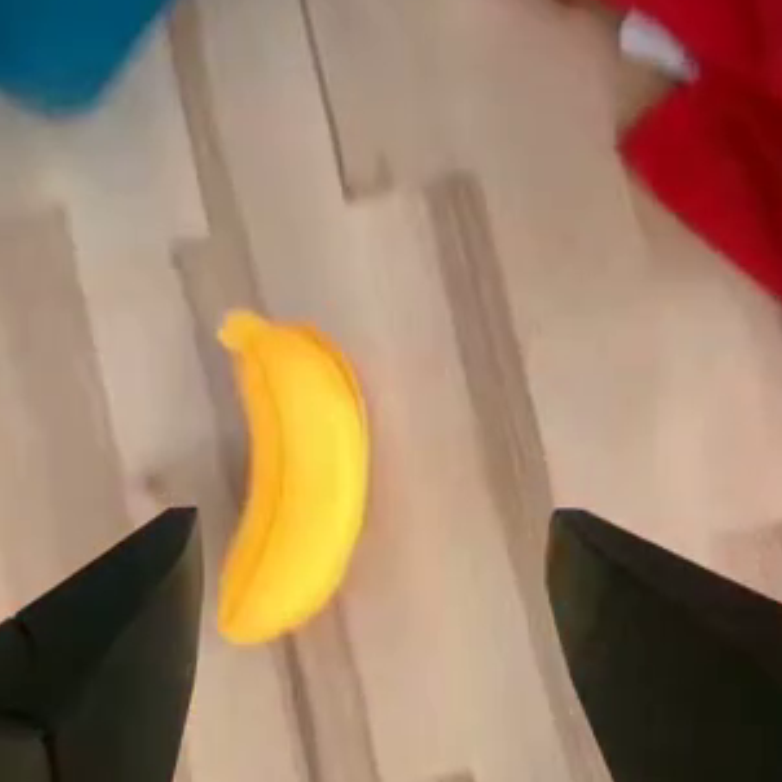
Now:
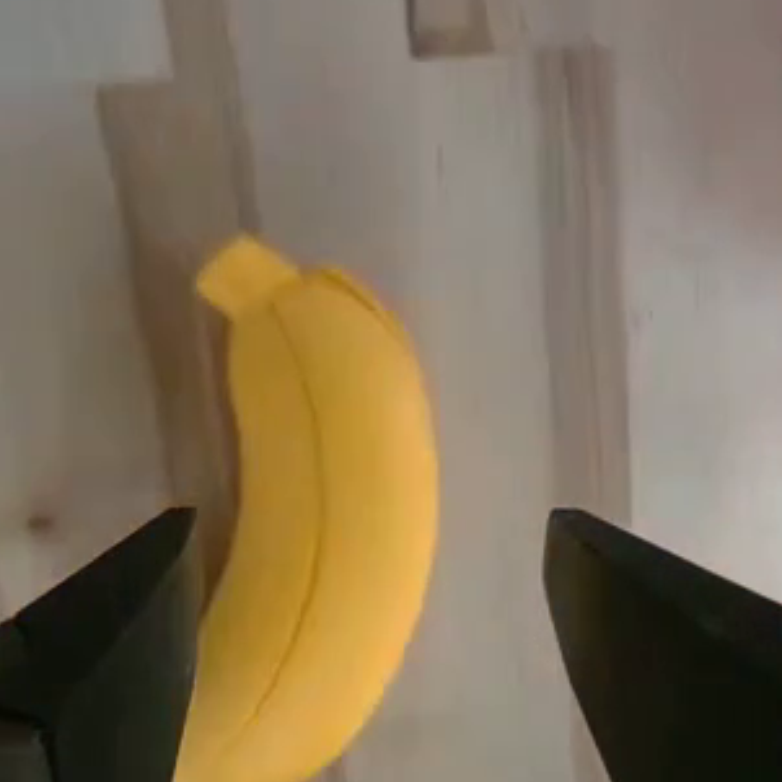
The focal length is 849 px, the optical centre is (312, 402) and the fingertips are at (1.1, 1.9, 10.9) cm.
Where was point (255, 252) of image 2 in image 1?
[247, 316]
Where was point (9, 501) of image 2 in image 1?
[135, 470]
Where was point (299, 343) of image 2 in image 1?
[266, 366]
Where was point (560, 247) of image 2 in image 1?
[462, 299]
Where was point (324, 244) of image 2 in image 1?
[304, 317]
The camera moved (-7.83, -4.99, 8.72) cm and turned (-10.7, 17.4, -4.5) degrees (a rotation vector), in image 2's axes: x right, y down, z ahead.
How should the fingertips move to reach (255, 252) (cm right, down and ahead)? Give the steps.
Match in image 1: (247, 316)
Lens distortion: small
With the camera's turn undone = (247, 316) rotated by (10.7, -17.4, 4.5) degrees = (-21, 120)
Parallax in x = -21 - 255 = -276 px
Pixels from centre = -21 - 312 = -333 px
Depth = (focal length · move right - pixels from centre · move ahead) / parallax = (849 · (-7.83) - (-333) · 8.72) / (-276) = (-6647.67 - (-2903.76)) / (-276) = -3743.91 / (-276) = 13.6 cm
Right of the camera = (x - centre x) · depth / focal length = (255 - 312) · 13.6 / 849 = -0.9 cm
Down from the camera = (y - centre y) · depth / focal length = (252 - 402) · 13.6 / 849 = -2.4 cm
Offset = (right, down, depth) - fingertips = (-0.9, -2.4, 13.6) - (1.1, 1.9, 10.9) = (-2.0, -4.3, 2.7) cm
Would closing now pinch that exact spot? no
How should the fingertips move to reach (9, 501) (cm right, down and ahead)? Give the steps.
Match in image 1: (135, 470)
Lens distortion: small
With the camera's turn undone = (135, 470) rotated by (10.7, -17.4, 4.5) degrees = (-163, 281)
Parallax in y = 281 - 501 = -220 px
Pixels from centre = 281 - 402 = -121 px
Depth = (focal length · move down - pixels from centre · move ahead) / parallax = (849 · (-4.99) - (-121) · 8.72) / (-220) = (-4236.51 - (-1055.12)) / (-220) = -3181.39 / (-220) = 14.5 cm
Right of the camera = (x - centre x) · depth / focal length = (9 - 312) · 14.5 / 849 = -5.2 cm
Down from the camera = (y - centre y) · depth / focal length = (501 - 402) · 14.5 / 849 = 1.7 cm
Offset = (right, down, depth) - fingertips = (-5.2, 1.7, 14.5) - (1.1, 1.9, 10.9) = (-6.3, -0.2, 3.6) cm
Would closing now pinch that exact spot? no
